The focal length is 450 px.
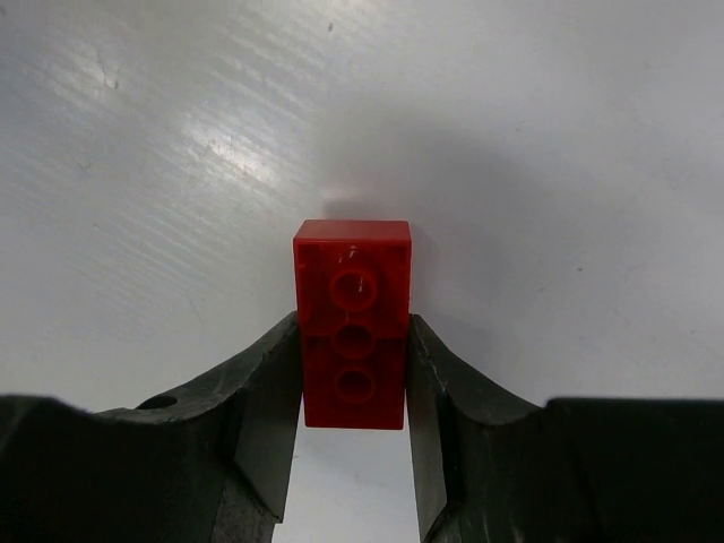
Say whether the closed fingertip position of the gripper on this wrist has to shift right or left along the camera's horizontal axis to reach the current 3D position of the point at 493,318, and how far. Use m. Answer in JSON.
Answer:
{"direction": "right", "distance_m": 0.049}

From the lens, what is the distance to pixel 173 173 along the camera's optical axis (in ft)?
0.459

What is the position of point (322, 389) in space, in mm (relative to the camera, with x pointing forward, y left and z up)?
(139, 15, -38)

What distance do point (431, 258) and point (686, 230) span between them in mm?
84

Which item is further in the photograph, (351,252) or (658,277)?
(658,277)

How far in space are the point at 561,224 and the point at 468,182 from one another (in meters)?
0.034

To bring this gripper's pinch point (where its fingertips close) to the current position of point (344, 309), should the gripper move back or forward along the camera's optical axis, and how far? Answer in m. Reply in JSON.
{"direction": "back", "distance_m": 0.025}

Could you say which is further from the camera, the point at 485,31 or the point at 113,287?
the point at 113,287

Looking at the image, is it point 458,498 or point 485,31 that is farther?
point 485,31

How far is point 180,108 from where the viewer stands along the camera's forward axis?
0.132m

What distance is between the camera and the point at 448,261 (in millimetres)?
150

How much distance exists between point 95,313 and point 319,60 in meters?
0.119

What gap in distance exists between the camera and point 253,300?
0.157 meters

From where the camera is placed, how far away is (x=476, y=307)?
15.6 centimetres

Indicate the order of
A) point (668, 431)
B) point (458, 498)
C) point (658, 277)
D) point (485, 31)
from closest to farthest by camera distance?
point (668, 431), point (458, 498), point (485, 31), point (658, 277)

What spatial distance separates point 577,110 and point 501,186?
30 millimetres

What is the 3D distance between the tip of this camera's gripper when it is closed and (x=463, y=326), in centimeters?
4.0

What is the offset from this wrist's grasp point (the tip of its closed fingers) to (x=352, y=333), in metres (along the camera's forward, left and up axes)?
(-0.016, 0.000, -0.001)

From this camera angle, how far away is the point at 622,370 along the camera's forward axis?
6.51 inches

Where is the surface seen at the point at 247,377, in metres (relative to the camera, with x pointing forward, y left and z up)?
(0.090, 0.025, -0.022)

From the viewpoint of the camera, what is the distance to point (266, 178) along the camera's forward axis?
14.0 cm

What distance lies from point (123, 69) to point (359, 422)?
0.423 feet

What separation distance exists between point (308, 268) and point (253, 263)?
3.4cm

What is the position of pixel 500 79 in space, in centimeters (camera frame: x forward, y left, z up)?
(12.8, -3.8, 5.5)

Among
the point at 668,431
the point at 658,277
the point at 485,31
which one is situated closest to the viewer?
the point at 668,431

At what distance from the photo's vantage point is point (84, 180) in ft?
0.463

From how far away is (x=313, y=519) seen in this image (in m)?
0.198
